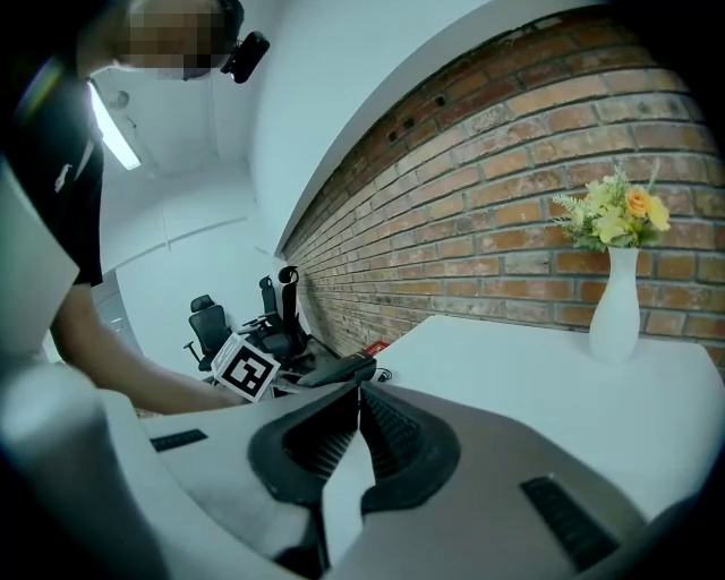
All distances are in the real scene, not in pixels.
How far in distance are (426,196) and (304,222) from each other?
43.00 inches

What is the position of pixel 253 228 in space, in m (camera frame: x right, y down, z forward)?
(-1.552, -0.911, 2.105)

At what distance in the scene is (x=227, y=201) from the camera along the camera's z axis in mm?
1887

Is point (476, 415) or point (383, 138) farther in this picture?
point (383, 138)

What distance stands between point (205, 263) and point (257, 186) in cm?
123.5

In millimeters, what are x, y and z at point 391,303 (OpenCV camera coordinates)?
(126, 47, 752)

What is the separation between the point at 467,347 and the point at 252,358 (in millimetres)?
426

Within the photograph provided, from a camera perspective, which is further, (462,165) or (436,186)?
(436,186)

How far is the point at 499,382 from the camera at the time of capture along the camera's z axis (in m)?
0.234

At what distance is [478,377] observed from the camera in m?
0.265

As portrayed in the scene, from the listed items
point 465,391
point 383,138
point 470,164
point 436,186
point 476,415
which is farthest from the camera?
point 383,138

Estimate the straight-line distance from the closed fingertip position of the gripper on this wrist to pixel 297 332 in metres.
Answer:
1.585

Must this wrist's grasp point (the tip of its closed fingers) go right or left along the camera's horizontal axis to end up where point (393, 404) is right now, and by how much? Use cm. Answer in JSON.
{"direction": "right", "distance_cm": 2.3}

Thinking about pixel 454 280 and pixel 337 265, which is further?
pixel 337 265

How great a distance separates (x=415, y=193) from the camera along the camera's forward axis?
1.559ft

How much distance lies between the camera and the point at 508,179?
10.58 inches

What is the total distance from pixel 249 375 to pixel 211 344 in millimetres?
2408

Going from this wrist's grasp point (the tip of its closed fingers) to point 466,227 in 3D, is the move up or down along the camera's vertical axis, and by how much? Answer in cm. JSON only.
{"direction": "up", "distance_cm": 22.4}

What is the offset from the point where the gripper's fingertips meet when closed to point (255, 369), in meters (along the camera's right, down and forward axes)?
(-0.133, 0.048, 0.085)

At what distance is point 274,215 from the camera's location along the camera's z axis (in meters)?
1.440

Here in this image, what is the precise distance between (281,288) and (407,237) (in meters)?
2.200

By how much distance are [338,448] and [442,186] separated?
1.803 feet

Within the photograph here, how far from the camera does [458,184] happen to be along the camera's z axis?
0.365 meters

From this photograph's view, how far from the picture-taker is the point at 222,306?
1945 millimetres

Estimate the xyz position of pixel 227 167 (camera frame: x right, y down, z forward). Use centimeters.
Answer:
(-202.3, -187.3, 181.2)

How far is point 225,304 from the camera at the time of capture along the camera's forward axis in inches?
77.53

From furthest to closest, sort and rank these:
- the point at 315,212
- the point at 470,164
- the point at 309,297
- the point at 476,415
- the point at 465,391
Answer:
the point at 309,297, the point at 315,212, the point at 470,164, the point at 465,391, the point at 476,415
